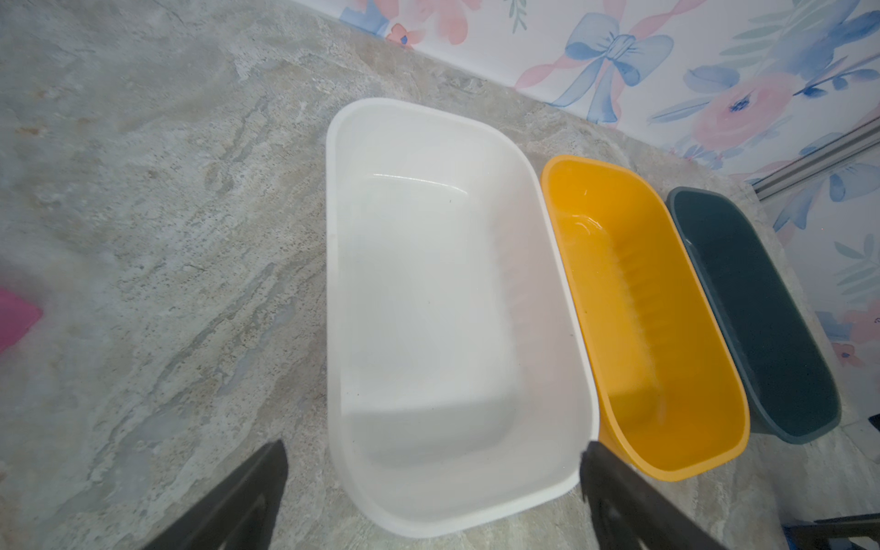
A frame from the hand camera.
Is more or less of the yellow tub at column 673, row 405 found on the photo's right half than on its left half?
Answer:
more
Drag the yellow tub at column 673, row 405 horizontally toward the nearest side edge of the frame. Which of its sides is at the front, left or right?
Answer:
right
